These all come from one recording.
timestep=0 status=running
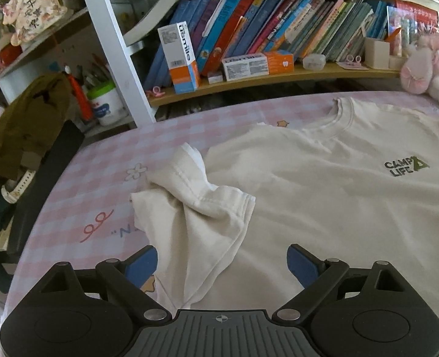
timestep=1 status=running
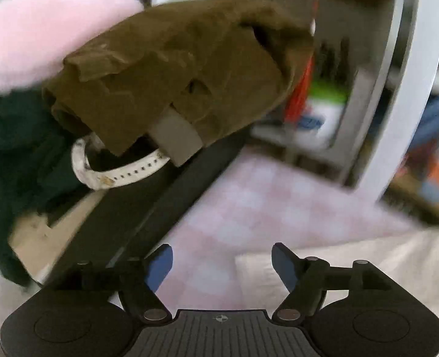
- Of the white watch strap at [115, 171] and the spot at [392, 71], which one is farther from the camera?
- the spot at [392, 71]
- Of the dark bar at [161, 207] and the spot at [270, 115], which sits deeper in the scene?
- the spot at [270, 115]
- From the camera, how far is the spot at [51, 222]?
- 6.5 inches
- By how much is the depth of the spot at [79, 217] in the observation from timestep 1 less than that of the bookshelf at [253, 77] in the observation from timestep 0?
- 10.3 inches
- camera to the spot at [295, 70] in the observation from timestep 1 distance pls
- 7.5 inches
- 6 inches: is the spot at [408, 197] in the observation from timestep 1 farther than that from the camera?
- yes
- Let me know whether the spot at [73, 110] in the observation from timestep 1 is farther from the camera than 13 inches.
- no
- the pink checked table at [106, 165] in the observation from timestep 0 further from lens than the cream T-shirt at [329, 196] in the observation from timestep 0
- yes
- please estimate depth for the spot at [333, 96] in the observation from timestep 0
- 15.2 inches
